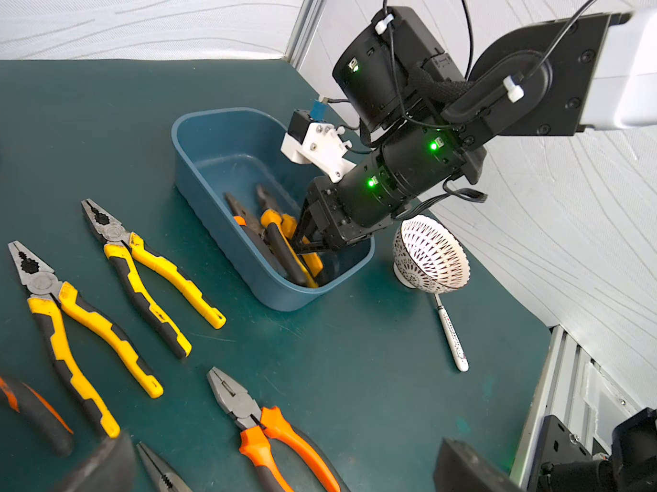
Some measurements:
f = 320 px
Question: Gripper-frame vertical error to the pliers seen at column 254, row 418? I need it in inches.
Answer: 5.4 in down

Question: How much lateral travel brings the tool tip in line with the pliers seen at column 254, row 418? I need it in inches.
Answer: 1.1 in left

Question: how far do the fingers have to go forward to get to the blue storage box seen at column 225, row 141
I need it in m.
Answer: 0.384 m

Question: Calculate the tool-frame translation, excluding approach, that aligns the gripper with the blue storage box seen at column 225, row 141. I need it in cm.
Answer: 7.8 cm left, 4.6 cm up

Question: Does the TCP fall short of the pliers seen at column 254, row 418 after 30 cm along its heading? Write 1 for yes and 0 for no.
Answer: 0

